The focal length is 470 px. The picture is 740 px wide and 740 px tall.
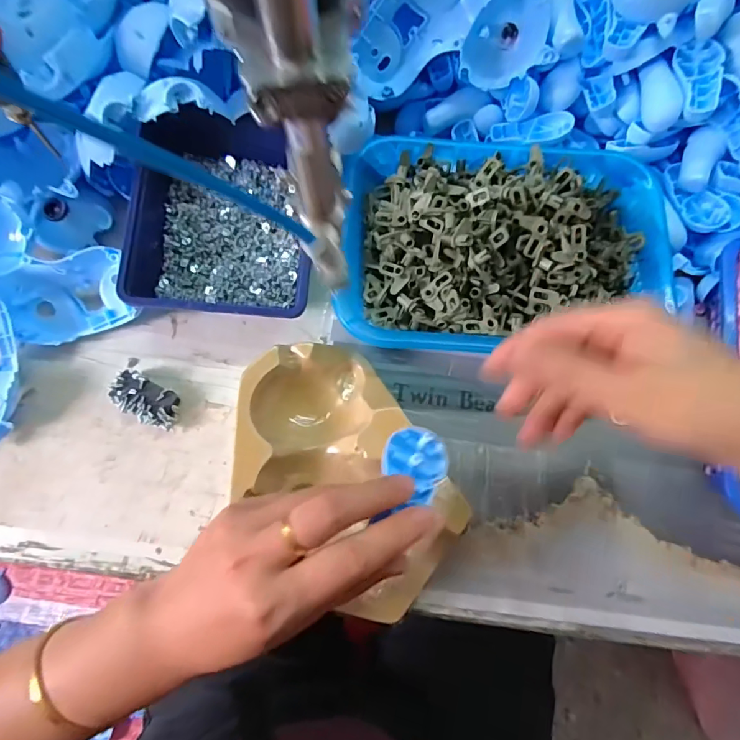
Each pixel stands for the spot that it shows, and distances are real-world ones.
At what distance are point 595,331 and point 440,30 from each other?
1.009 ft

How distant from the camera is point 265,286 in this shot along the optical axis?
39.5cm

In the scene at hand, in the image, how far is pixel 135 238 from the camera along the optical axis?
365 mm

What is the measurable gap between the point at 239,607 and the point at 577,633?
0.874ft

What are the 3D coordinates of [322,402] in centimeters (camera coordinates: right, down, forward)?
(-3.7, 2.6, 37.0)

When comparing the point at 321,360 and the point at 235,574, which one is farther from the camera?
the point at 321,360

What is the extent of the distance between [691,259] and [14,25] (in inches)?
21.62

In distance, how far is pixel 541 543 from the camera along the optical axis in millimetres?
361

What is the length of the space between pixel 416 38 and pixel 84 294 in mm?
354

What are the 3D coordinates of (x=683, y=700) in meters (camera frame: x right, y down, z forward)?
(0.633, 0.666, 0.951)

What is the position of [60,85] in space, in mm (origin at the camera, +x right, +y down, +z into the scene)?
(-210, -192, 319)

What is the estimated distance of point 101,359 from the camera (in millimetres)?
400

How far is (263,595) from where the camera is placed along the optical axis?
0.194 metres

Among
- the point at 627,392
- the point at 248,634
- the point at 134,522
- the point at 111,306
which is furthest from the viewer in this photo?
the point at 111,306

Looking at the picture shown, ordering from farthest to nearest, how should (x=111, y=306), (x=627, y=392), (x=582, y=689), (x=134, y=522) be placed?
(x=582, y=689), (x=111, y=306), (x=134, y=522), (x=627, y=392)

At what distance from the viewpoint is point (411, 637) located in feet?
1.583

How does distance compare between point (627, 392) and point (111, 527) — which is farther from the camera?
point (111, 527)

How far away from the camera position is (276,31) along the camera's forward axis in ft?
0.348

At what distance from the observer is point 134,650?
23.1 cm

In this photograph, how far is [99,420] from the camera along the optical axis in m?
0.379

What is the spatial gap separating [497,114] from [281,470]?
0.358 metres

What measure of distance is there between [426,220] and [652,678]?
42.68 inches

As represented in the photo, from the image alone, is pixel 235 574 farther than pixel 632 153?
No
